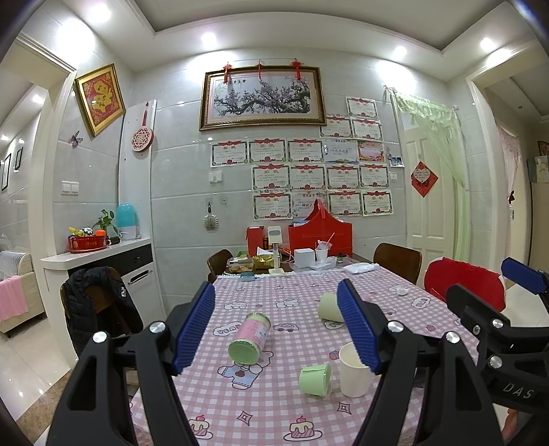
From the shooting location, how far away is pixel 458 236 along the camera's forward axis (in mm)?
1634

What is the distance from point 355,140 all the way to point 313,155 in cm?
37.8

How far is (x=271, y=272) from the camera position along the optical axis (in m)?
1.04

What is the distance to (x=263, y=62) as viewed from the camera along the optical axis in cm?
144.8

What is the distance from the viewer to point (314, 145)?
4.918 ft

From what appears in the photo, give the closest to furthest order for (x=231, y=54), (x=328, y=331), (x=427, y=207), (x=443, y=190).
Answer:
1. (x=328, y=331)
2. (x=231, y=54)
3. (x=443, y=190)
4. (x=427, y=207)

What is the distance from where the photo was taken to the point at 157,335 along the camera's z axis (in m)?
0.07

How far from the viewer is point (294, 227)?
4.391 ft

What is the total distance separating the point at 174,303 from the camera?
1533mm

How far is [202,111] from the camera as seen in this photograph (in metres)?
1.46

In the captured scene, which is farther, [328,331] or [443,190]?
[443,190]

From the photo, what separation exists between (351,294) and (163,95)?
6.685 ft

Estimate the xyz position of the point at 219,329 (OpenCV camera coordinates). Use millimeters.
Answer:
(-149, 286, 514)

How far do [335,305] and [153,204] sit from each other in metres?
1.52

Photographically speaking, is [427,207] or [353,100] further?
[427,207]

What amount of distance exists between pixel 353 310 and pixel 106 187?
1.84 meters

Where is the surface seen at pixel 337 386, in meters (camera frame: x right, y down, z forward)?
(0.111, 0.288, 0.288)

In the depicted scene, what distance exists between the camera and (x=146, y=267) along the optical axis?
4.516 ft

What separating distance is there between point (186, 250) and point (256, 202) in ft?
2.10

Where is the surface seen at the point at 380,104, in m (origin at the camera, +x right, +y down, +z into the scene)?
(0.908, -1.033, 1.490)

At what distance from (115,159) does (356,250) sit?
2.10 metres

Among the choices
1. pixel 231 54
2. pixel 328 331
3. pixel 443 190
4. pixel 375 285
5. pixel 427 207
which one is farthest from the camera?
pixel 427 207
